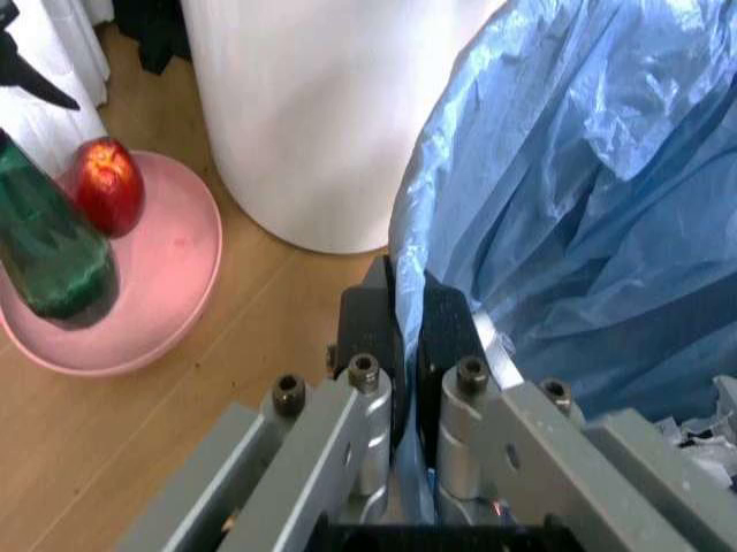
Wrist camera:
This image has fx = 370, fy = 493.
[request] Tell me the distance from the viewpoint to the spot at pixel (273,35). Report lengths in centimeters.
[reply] Roughly 29.8 centimeters.
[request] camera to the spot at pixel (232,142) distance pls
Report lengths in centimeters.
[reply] About 41.0 centimeters from the camera.
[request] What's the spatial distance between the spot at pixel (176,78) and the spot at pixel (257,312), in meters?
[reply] It comes to 0.311 meters.
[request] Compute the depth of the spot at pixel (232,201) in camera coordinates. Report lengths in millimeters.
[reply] Somewhere near 488 millimeters.
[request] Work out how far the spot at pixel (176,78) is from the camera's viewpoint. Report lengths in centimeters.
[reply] 54.6 centimeters.
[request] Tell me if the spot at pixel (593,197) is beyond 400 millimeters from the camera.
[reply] no
